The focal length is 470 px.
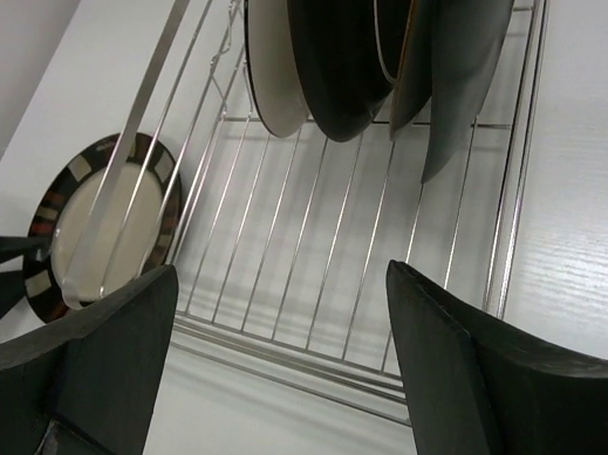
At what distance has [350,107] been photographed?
295mm

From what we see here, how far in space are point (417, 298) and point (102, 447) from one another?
76 millimetres

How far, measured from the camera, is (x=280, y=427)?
0.359m

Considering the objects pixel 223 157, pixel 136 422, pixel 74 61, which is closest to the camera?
pixel 136 422

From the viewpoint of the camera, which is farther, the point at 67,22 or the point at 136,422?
the point at 67,22

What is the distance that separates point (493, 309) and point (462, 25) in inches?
8.08

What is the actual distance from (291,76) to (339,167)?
12.8cm

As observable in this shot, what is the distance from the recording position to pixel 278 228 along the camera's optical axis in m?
0.421

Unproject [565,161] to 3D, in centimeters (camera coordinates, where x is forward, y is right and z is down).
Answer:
(33.8, 19.2, -4.8)

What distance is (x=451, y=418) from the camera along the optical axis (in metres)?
0.089

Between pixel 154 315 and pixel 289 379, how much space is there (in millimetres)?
263

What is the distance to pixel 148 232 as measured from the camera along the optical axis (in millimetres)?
483

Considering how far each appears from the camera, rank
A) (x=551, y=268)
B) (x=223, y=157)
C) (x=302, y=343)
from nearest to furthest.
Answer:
(x=551, y=268) → (x=302, y=343) → (x=223, y=157)

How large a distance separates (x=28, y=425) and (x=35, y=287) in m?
0.509

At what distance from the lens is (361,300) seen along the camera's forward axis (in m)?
0.366

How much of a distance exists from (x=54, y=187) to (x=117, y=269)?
150mm

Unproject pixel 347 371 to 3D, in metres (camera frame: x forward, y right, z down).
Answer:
(0.353, 0.033, 0.109)

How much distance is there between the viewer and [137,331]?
0.372ft

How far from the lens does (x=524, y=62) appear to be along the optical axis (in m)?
0.374

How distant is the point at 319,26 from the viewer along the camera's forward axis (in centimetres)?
23.7

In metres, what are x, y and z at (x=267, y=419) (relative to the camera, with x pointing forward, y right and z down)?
(0.365, -0.029, 0.150)

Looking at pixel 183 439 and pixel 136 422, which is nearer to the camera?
pixel 136 422

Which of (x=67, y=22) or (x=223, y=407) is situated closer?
(x=223, y=407)
